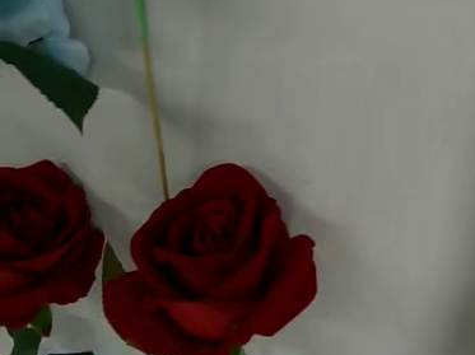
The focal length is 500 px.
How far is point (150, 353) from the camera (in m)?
0.212
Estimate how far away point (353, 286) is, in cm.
25.8
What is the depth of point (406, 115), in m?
0.222
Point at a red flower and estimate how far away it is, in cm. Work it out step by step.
Position in the image: (212, 279)
Edge pixels: (134, 348), (281, 212)
Span in the image = sqrt((281 - 134)**2 + (348 - 212)**2) = 200 px
Physical span ~ 8.6 cm
Distance from the camera = focal length * physical span / span in the image = 500 * 8.6 / 200 = 21.5 cm
